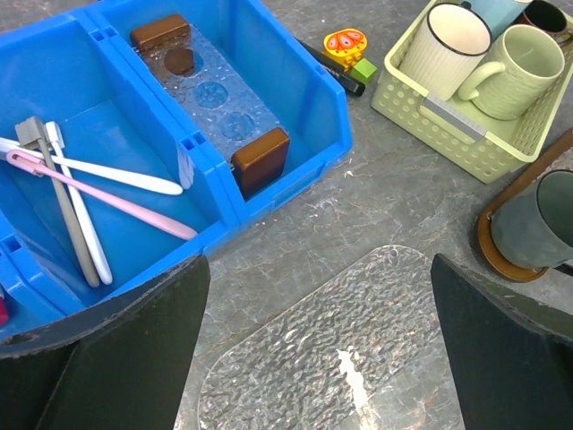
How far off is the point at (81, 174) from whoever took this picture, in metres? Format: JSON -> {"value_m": 0.422}
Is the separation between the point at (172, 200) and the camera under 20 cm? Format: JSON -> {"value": false}
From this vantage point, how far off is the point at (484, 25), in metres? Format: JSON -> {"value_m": 0.463}
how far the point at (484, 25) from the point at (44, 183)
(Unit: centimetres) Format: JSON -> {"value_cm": 53.7}
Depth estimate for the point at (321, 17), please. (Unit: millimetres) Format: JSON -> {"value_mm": 560}
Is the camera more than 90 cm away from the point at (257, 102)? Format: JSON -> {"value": false}
